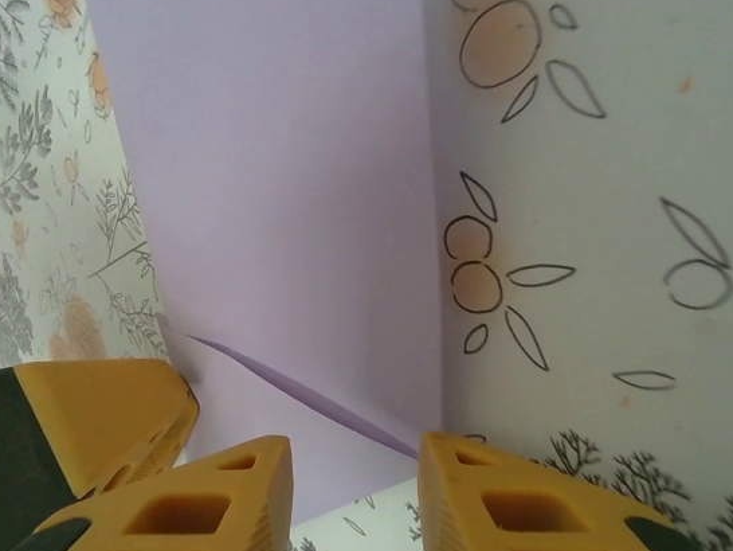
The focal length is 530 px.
what is distance of the point at x=509, y=7 to the camera
I need it in cm. -> 7.3
what is distance of the point at x=306, y=413 to the camera
I need it in cm. -> 12.5
what is distance of the point at x=204, y=538 to the camera
I need it in cm. -> 6.1
what is distance of the point at x=114, y=367 to the camera
I need it in cm. -> 14.0
what is distance of the point at x=74, y=233 to the camera
I need it in cm. -> 20.4
